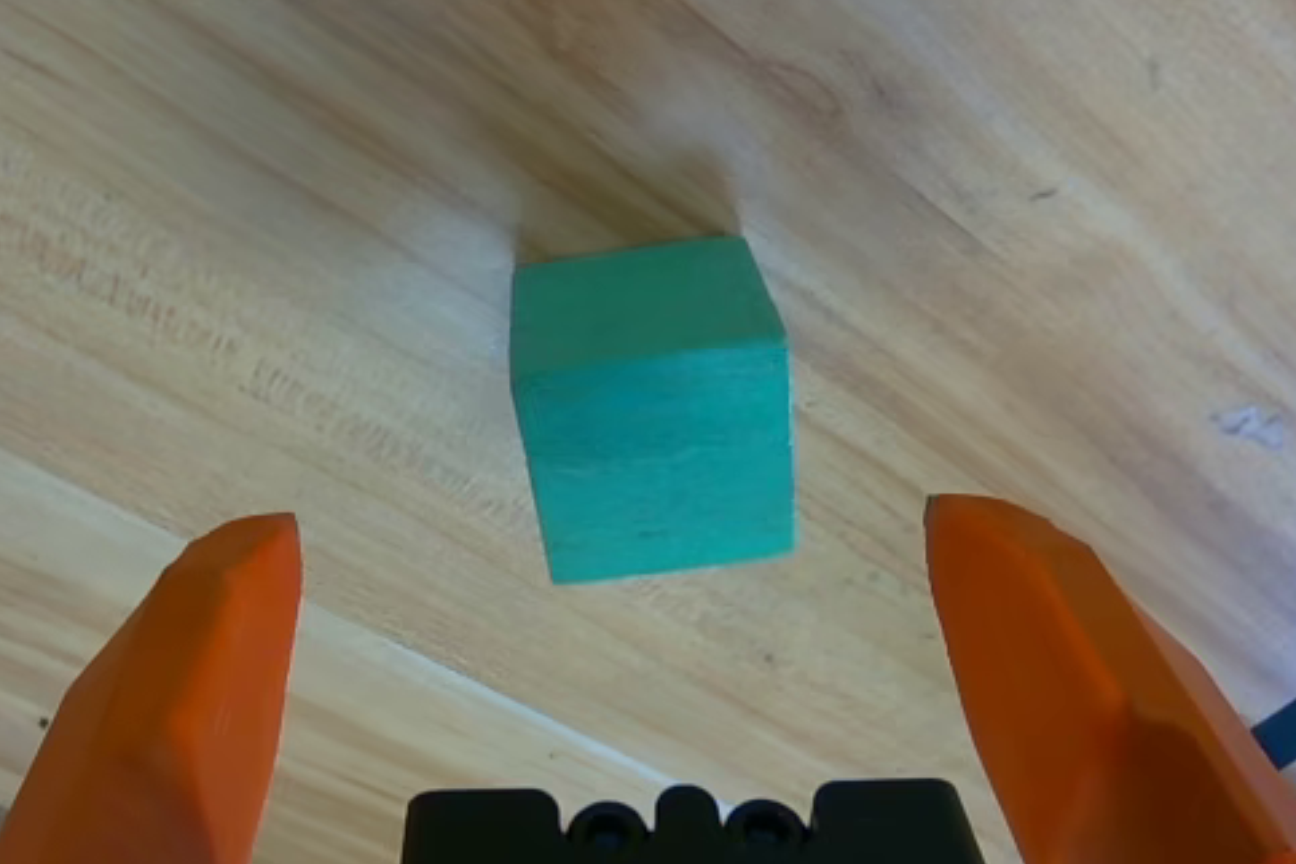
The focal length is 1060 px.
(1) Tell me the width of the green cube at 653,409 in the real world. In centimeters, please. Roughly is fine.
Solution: My estimate is 4 cm.
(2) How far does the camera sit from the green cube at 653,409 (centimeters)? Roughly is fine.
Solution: Roughly 15 cm.
